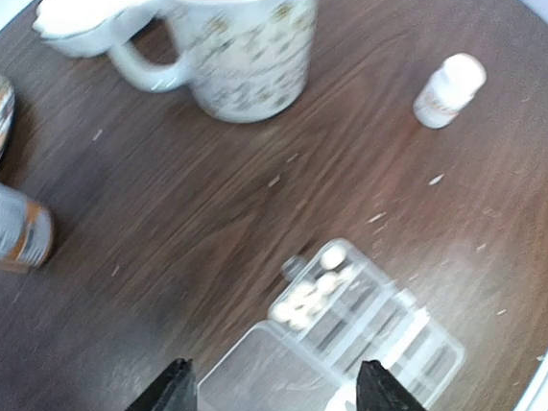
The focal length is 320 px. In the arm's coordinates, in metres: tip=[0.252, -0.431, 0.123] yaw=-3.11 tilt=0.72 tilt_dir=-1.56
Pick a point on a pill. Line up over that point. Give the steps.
Pill: at (334, 255)
Going straight down, the gripper lands at: (274, 341)
Error right in the picture ≈ 0.040 m
Error up in the picture ≈ 0.056 m
Picture right, in the arm's axes = (cos(yaw), sin(yaw)) = (cos(-3.11), sin(-3.11)) = (-1.000, -0.032)
Picture up, in the arm's axes = (-sin(yaw), cos(yaw)) = (0.032, -1.000)
Move = error right · picture right + error up · picture up = 0.040 · (-1.000, -0.032) + 0.056 · (0.032, -1.000) = (-0.038, -0.057) m
Goal = tip + move = (0.252, -0.431) + (-0.038, -0.057) = (0.214, -0.488) m
Length of the move = √((-0.038)² + (-0.057)²) = 0.069 m
Lined up already (within 0.02 m)? 0.069 ≥ 0.02, so no
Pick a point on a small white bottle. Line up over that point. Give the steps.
Small white bottle: at (451, 87)
Going straight down, the gripper lands at: (274, 341)
Error right in the picture ≈ 0.124 m
Error up in the picture ≈ 0.162 m
Picture right, in the arm's axes = (cos(yaw), sin(yaw)) = (cos(-3.11), sin(-3.11)) = (-1.000, -0.032)
Picture up, in the arm's axes = (-sin(yaw), cos(yaw)) = (0.032, -1.000)
Move = error right · picture right + error up · picture up = 0.124 · (-1.000, -0.032) + 0.162 · (0.032, -1.000) = (-0.119, -0.166) m
Goal = tip + move = (0.252, -0.431) + (-0.119, -0.166) = (0.133, -0.597) m
Length of the move = √((-0.119)² + (-0.166)²) = 0.204 m
Lined up already (within 0.02 m)? 0.204 ≥ 0.02, so no
